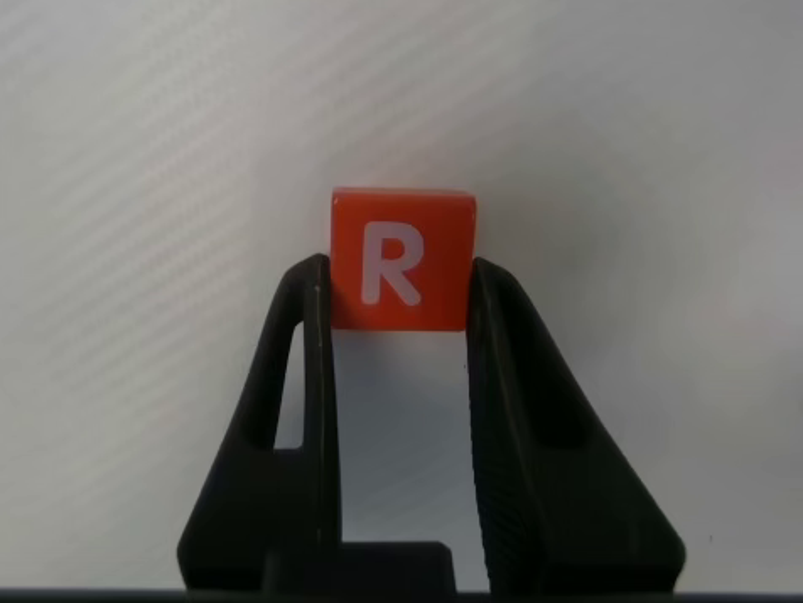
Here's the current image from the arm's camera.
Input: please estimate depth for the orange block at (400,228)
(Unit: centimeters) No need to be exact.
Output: approximately 11 centimeters
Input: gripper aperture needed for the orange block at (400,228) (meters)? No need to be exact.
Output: approximately 0.03 meters
